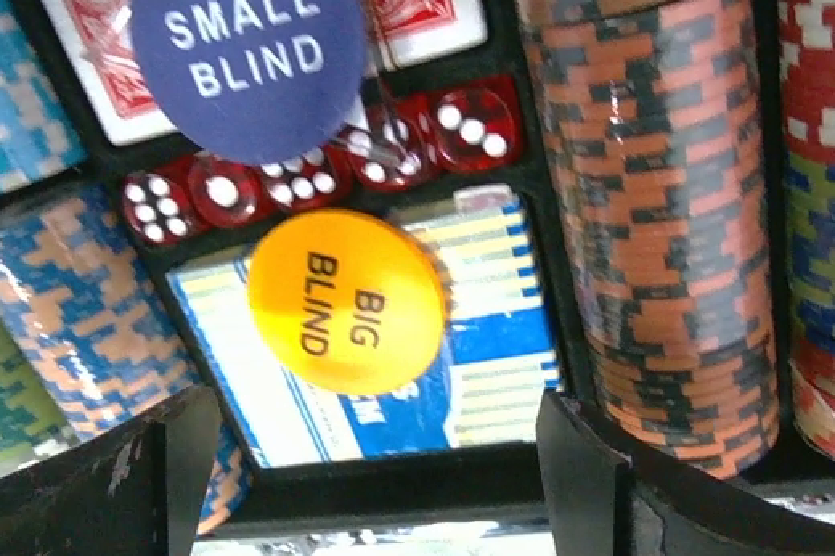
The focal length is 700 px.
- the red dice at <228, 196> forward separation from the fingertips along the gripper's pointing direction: 4 centimetres
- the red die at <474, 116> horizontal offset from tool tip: 2 centimetres right
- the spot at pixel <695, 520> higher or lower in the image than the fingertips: lower
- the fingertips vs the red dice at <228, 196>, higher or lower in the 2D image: lower
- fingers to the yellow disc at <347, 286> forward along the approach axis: 3 centimetres
